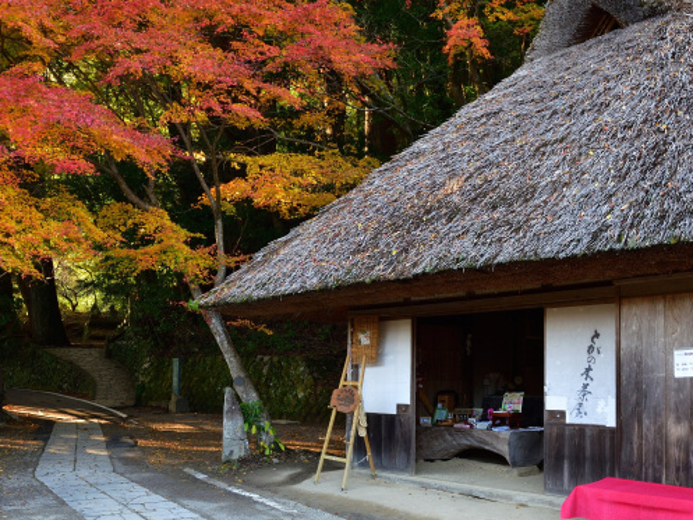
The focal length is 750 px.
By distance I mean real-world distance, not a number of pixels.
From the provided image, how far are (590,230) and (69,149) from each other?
707cm

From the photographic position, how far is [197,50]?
10.4 metres

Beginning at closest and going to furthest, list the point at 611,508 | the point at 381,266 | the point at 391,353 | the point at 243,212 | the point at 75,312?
1. the point at 611,508
2. the point at 381,266
3. the point at 391,353
4. the point at 243,212
5. the point at 75,312

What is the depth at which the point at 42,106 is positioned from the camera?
9.28 m

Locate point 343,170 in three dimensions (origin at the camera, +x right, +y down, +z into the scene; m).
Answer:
(-0.04, -1.41, 11.77)

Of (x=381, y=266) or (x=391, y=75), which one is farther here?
(x=391, y=75)

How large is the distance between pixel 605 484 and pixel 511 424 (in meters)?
3.02

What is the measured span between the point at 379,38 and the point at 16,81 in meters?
6.91

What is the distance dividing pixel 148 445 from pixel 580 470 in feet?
27.1

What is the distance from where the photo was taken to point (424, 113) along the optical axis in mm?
15510

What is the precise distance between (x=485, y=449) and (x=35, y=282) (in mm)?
17982

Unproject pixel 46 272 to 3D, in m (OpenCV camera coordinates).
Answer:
(-9.34, 0.39, 23.28)

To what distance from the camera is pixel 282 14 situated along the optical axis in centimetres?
1079

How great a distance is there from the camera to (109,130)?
31.3ft

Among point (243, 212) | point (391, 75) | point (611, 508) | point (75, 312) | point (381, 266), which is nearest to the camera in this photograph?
point (611, 508)

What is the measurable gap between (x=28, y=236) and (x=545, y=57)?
24.7 feet

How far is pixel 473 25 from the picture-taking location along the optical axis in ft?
39.4

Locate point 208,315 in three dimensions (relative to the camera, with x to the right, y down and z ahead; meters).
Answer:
(-2.13, 0.86, 11.56)

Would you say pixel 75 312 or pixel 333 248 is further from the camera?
pixel 75 312

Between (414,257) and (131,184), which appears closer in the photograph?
(414,257)

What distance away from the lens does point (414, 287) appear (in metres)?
7.77

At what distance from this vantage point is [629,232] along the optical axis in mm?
5633

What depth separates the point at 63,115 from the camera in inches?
368
